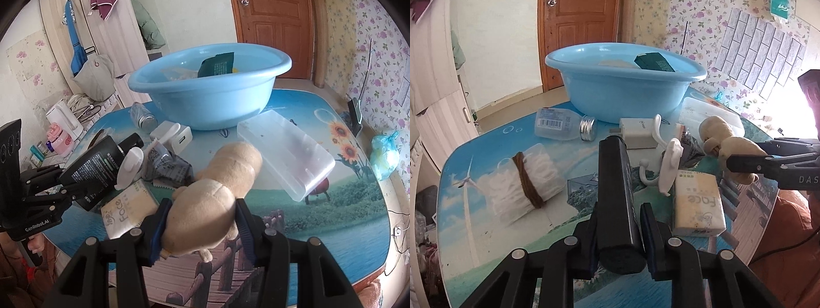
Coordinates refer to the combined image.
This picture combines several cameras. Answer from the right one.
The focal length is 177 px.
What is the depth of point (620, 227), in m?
0.08
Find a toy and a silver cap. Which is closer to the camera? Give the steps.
Toy: pixel (726, 139), depth ~ 17.5 cm
Silver cap: pixel (563, 126), depth ~ 20.1 cm
Depths: 17.5 < 20.1
Closer: toy
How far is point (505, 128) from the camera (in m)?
0.23
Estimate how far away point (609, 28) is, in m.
1.47
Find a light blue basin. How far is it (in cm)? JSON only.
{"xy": [620, 96], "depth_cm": 19.5}
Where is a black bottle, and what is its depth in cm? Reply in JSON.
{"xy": [616, 199], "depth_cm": 10.1}
